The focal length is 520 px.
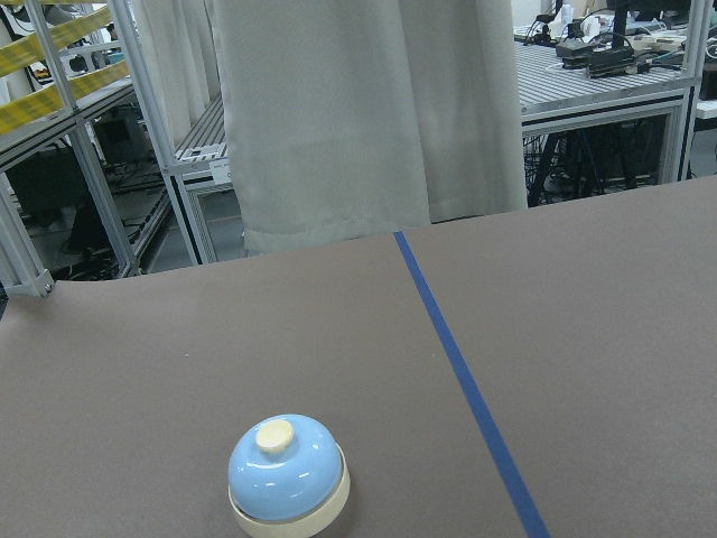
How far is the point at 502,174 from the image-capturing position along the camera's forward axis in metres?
1.10

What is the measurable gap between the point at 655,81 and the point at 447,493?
1197mm

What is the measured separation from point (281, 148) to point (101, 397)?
0.78m

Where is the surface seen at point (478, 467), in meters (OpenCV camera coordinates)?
(0.067, 0.110, 0.290)

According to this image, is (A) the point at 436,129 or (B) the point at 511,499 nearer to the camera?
(B) the point at 511,499

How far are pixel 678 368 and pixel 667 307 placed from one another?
0.07 meters

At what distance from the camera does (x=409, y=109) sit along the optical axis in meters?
1.02

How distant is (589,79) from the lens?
1277 millimetres

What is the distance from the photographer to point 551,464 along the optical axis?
284 millimetres

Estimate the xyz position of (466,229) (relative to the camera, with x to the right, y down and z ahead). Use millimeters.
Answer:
(117, -46, 564)

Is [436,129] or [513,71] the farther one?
[436,129]

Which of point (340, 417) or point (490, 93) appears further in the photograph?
point (490, 93)

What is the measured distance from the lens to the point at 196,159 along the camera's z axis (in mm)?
1117

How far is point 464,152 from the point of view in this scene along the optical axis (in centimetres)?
114.6

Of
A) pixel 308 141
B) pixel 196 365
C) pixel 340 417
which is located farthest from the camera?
pixel 308 141

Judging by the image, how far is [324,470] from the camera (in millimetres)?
266

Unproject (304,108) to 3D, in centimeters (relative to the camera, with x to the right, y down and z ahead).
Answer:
(-11.1, -33.4, 106.5)

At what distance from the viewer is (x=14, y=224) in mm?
514

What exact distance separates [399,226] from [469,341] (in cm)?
78.3

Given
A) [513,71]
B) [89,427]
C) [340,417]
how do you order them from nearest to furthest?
[340,417] < [89,427] < [513,71]

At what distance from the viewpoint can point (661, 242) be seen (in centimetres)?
47.8

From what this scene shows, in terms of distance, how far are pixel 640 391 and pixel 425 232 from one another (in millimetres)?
296

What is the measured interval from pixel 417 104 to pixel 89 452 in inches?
36.09
